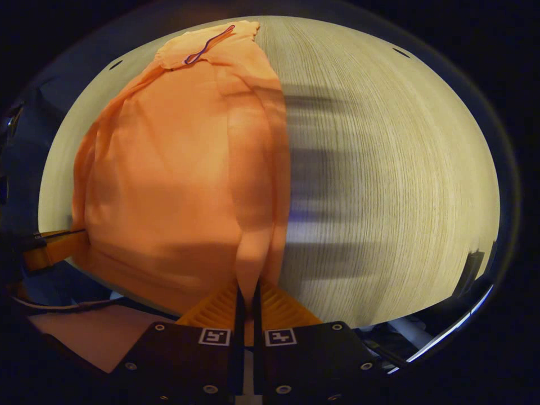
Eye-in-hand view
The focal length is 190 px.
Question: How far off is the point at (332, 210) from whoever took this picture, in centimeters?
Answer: 14.0

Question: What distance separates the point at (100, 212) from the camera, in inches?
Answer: 5.5

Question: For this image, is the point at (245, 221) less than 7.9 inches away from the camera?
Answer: yes

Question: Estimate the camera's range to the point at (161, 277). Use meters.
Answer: 0.137

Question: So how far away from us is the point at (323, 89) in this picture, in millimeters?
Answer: 143

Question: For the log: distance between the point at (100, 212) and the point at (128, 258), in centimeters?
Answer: 7.4

